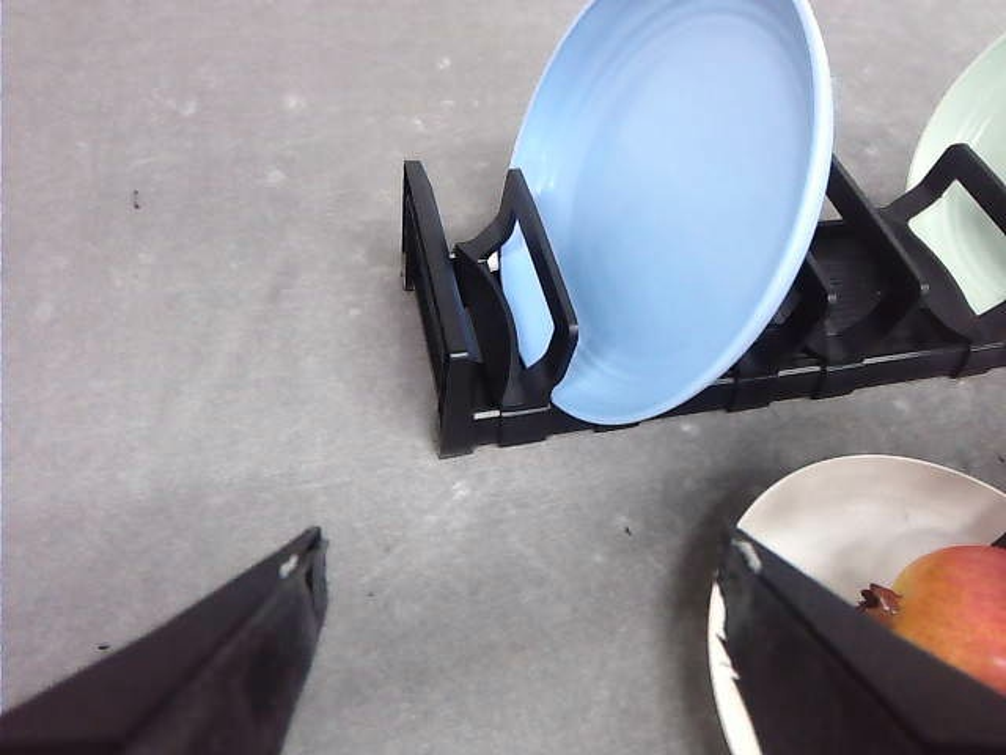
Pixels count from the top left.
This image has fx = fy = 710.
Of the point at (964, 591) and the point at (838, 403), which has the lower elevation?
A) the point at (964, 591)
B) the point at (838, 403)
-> B)
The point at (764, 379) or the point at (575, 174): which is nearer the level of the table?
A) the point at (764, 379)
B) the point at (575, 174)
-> A)
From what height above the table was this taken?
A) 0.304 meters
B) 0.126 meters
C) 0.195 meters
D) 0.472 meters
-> A)
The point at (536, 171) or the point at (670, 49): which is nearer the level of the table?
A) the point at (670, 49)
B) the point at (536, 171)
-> B)
